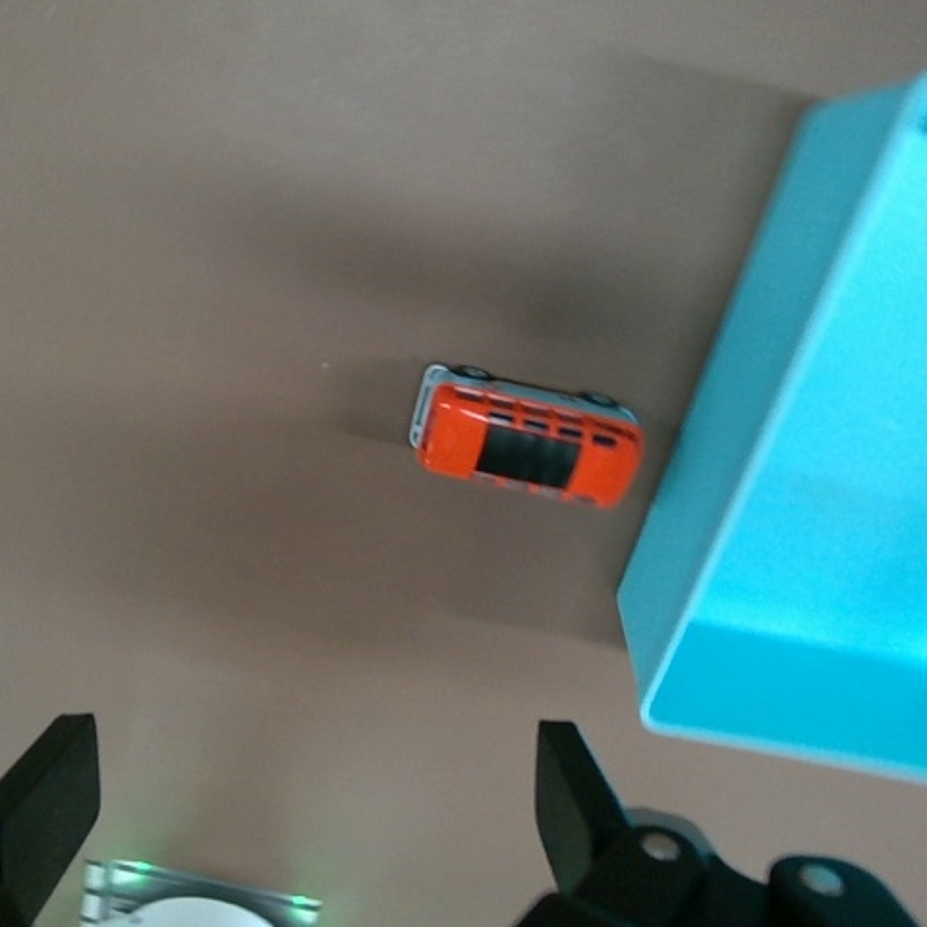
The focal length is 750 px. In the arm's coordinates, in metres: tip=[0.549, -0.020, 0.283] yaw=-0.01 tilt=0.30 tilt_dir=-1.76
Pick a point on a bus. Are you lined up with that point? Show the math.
Bus: at (530, 439)
Going straight down, the gripper lands at: (375, 373)
Gap right in the picture ≈ 0.080 m
Gap up in the picture ≈ -0.018 m
Picture right, in the arm's axes = (cos(yaw), sin(yaw)) = (cos(-0.01), sin(-0.01)) = (1.000, -0.010)
Picture up, in the arm's axes = (-sin(yaw), cos(yaw)) = (0.010, 1.000)
Move = gap right × picture right + gap up × picture up = 0.080 × (1.000, -0.010) + (-0.018) × (0.010, 1.000) = (0.080, -0.019) m
Goal = tip + move = (0.549, -0.020) + (0.080, -0.019) = (0.629, -0.039) m
Distance to move = √(0.080² + (-0.019)²) = 0.082 m
Lined up (within 0.02 m)? 0.082 ≥ 0.02, so no
